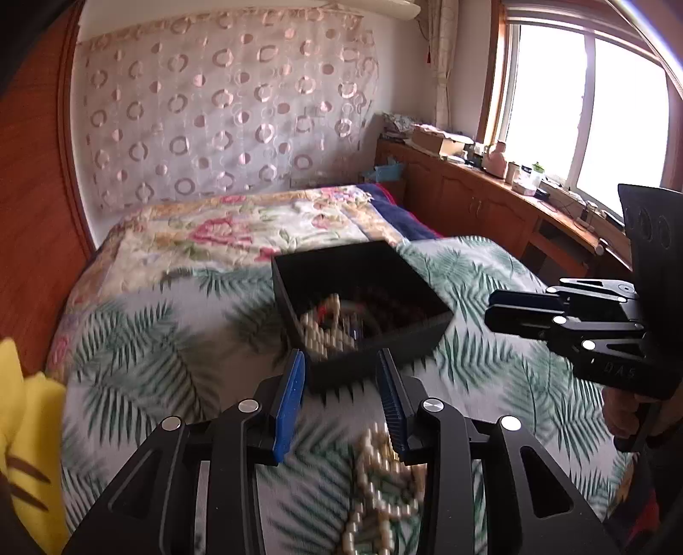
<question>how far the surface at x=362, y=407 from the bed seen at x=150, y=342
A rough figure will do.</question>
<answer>219 millimetres</answer>
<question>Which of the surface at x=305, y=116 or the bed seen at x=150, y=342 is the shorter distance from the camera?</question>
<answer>the bed seen at x=150, y=342</answer>
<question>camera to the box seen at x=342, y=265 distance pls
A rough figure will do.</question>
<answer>282 millimetres</answer>
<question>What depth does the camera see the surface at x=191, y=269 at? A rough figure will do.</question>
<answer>688 millimetres</answer>
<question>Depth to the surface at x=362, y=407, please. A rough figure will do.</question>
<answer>197 millimetres</answer>
